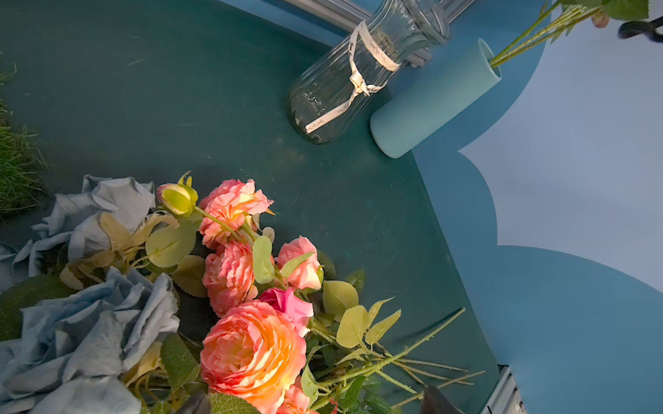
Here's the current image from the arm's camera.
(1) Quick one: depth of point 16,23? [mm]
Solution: The camera is 245 mm from point 16,23.
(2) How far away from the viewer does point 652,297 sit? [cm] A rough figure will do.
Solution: Around 50 cm.
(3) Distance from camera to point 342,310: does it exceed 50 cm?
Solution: no
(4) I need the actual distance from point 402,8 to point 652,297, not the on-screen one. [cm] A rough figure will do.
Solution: approx 59 cm
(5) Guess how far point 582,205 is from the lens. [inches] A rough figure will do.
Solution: About 22 in from the camera.
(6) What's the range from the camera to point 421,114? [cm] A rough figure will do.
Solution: About 53 cm from the camera.
